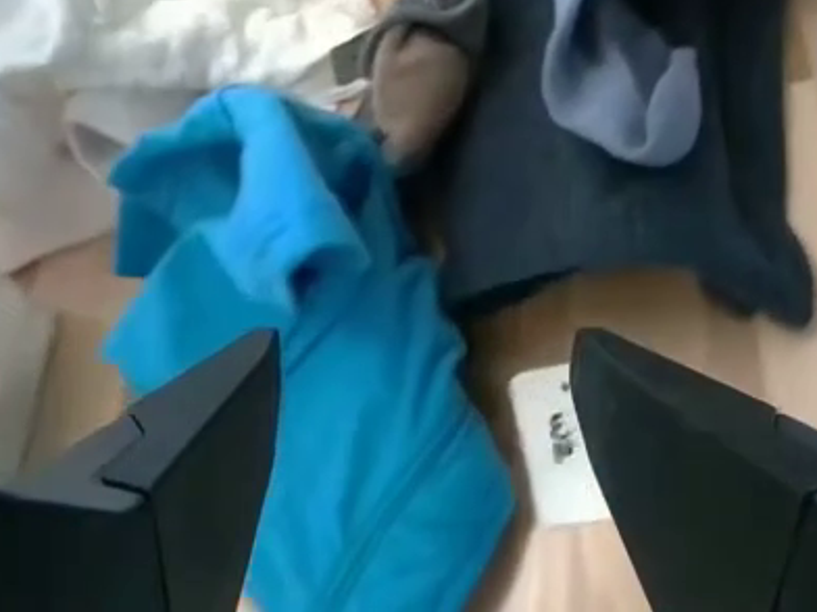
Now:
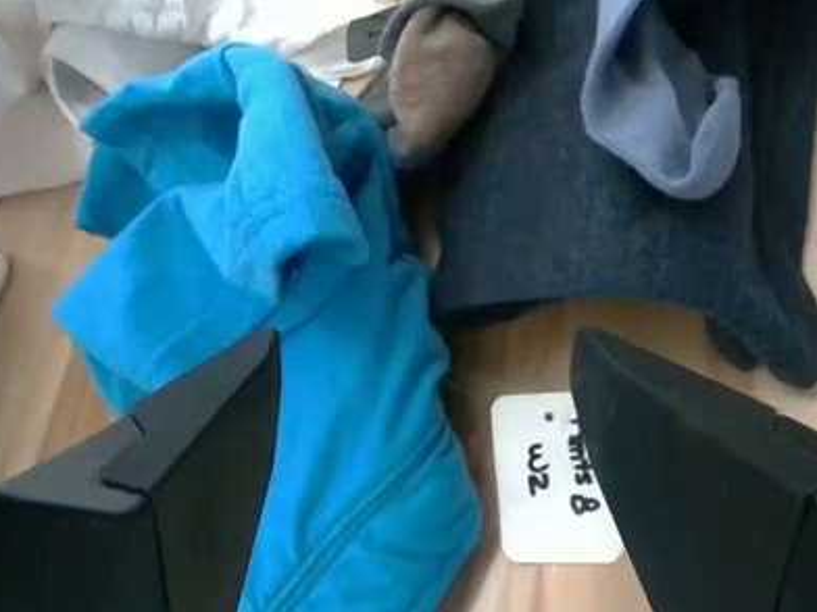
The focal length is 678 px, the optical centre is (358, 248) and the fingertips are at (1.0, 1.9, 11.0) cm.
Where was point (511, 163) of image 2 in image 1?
[494, 157]
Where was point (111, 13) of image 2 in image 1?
[119, 74]
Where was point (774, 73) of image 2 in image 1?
[736, 36]
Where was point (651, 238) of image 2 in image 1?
[626, 208]
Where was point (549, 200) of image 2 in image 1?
[531, 187]
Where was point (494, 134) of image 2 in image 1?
[478, 133]
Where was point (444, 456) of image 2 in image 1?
[470, 435]
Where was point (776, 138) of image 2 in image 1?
[745, 97]
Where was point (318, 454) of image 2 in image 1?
[354, 443]
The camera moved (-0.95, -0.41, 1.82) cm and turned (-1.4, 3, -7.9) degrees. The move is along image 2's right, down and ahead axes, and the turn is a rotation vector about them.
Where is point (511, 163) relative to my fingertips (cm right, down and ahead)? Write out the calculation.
Same point in image 1: (494, 157)
Lens distortion: small
With the camera's turn undone = (494, 157) rotated by (1.4, -3, 7.9) degrees = (470, 158)
Disparity in x = 470 - 511 = -41 px
Pixels from centre = 470 - 358 = 112 px
Depth = (focal length · move right - pixels from centre · move ahead) / disparity = (678 · (-0.95) - 112 · 1.82) / (-41) = (-644.1 - 203.84) / (-41) = -847.94 / (-41) = 20.7 cm
Right of the camera = (x - centre x) · depth / focal length = (511 - 358) · 20.7 / 678 = 4.7 cm
Down from the camera = (y - centre y) · depth / focal length = (163 - 248) · 20.7 / 678 = -2.6 cm
From the fingertips = (right, down, depth) - fingertips = (4.7, -2.6, 20.7) - (1.0, 1.9, 11.0) = (3.7, -4.5, 9.7) cm
Is that point where the fingertips would close? no
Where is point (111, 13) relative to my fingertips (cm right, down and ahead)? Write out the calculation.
Same point in image 1: (119, 74)
Lens distortion: small
With the camera's turn undone = (119, 74) rotated by (1.4, -3, 7.9) degrees = (105, 18)
Disparity in x = 105 - 111 = -6 px, too small to triangulate
Estimated depth ≈ 31.2 cm
Right of the camera ≈ -11.5 cm
Down from the camera ≈ -10.9 cm
From the fingertips = (right, down, depth) - fingertips = (-11.5, -10.9, 31.2) - (1.0, 1.9, 11.0) = (-12.5, -12.8, 20.2) cm
Is that point where the fingertips would close? no
